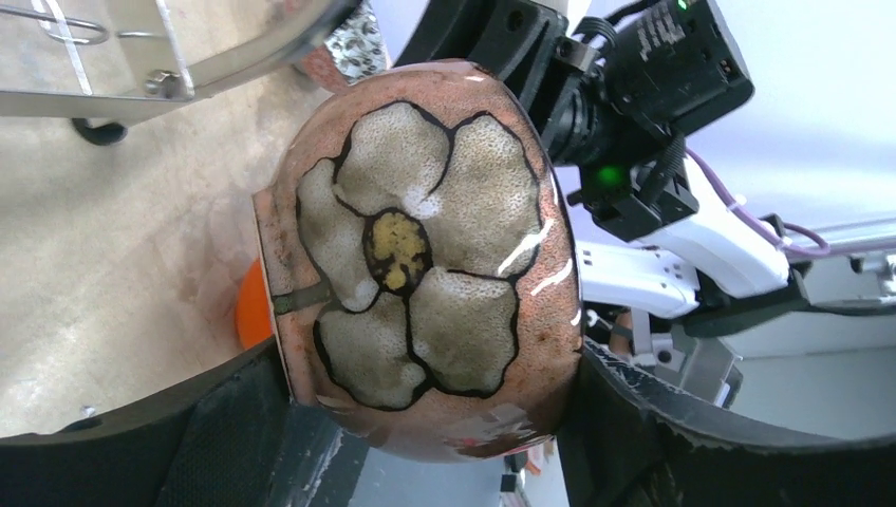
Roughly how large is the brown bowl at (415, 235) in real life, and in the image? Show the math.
True size ≈ 9.1 cm
Edges: (383, 73), (457, 460)
Size in the image = √((457 - 383)² + (460 - 73)²) = 394 px
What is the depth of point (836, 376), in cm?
281.5
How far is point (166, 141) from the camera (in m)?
0.27
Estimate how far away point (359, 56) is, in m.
0.44
